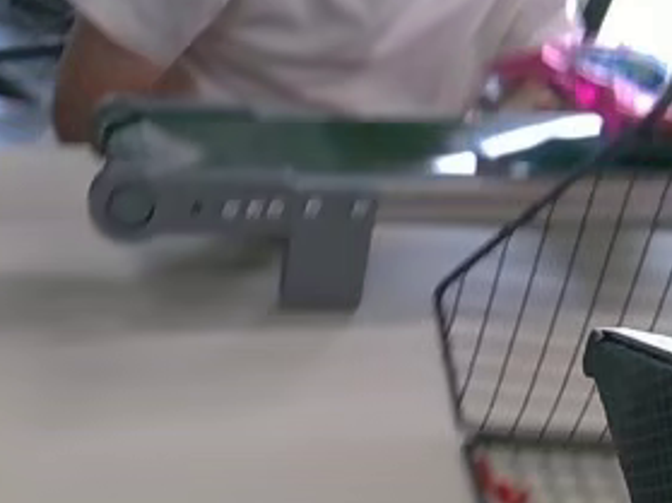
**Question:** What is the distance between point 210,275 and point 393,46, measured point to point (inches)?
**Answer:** 16.7 in

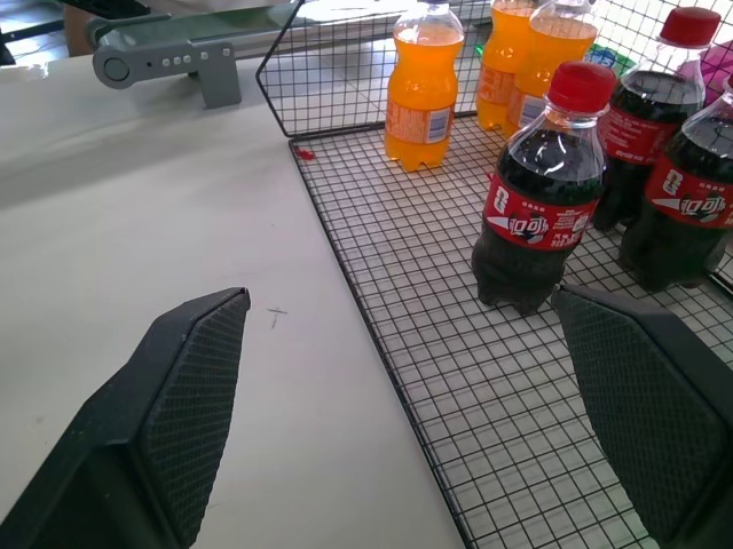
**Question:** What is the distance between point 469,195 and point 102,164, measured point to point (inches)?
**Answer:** 13.8 in

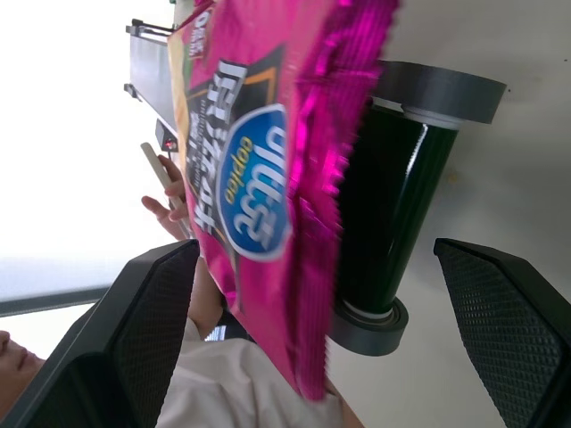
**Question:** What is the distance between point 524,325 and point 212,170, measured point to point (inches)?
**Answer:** 4.3 in

